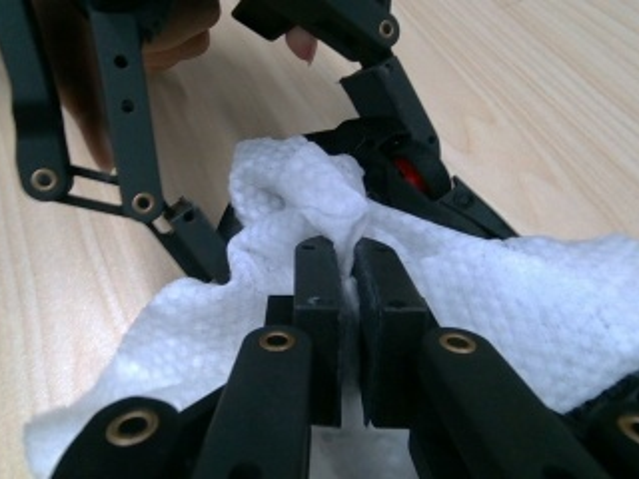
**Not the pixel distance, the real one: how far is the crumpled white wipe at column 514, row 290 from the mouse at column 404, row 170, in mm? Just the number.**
58

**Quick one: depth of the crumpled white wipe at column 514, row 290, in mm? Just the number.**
87

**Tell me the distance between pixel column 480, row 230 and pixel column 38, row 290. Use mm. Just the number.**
142

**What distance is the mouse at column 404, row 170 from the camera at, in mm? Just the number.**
134

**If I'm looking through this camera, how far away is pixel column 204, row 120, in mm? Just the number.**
190

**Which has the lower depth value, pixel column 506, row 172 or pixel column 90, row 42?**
pixel column 90, row 42

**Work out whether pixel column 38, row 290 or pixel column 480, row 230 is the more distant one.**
pixel column 38, row 290

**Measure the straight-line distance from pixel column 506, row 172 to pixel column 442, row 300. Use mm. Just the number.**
116

